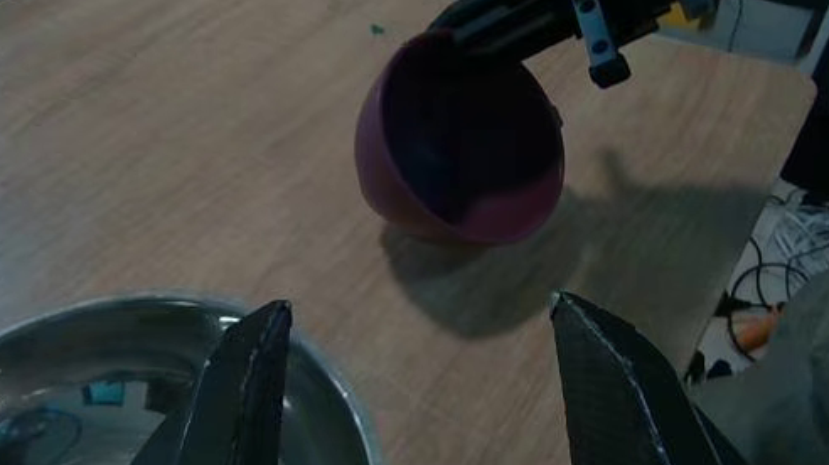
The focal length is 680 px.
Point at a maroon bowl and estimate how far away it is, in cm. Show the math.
Position in the image: (459, 140)
Edges: (365, 106), (560, 188)
Span in the image = sqrt((560 - 365)^2 + (188 - 106)^2) = 212 px
Actual span ≈ 9.7 cm
Distance from the camera = focal length * actual span / span in the image = 680 * 9.7 / 212 = 31.1 cm
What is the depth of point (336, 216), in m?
0.375
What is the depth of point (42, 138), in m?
0.456
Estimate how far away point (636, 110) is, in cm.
42.9
